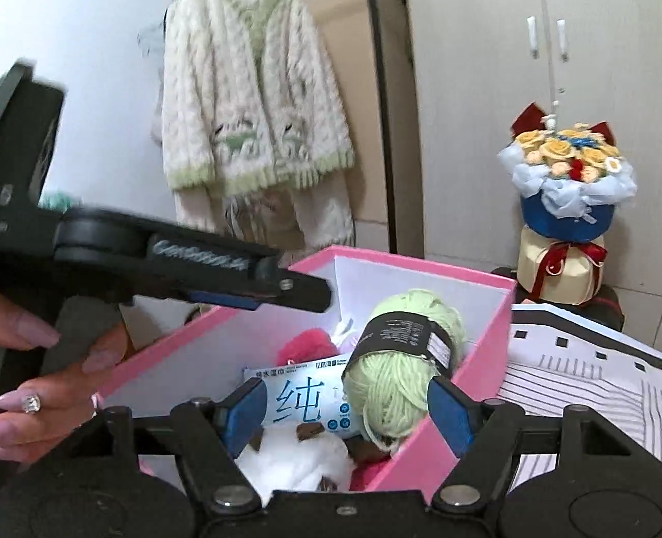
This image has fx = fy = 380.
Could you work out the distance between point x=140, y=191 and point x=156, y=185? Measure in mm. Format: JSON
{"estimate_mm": 73}

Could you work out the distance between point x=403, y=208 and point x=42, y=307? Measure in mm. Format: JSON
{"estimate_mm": 1228}

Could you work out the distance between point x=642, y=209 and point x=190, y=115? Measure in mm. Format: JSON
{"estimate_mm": 1113}

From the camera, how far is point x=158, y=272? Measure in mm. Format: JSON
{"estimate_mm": 121}

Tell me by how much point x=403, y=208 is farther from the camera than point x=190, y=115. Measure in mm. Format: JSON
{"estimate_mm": 423}

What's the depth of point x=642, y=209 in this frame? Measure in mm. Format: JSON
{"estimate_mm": 674}

